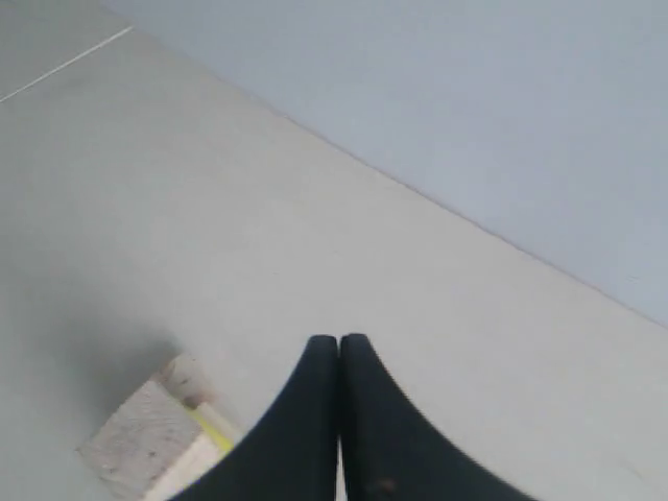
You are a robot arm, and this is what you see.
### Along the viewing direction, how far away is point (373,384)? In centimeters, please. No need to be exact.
Around 9 cm.

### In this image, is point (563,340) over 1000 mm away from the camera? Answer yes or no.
No.

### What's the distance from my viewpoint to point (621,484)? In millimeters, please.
Around 423 mm.

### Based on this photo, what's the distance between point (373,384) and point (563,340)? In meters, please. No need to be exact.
Around 0.47 m.

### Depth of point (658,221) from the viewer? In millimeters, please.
Around 419 mm.

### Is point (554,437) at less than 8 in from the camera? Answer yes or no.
No.

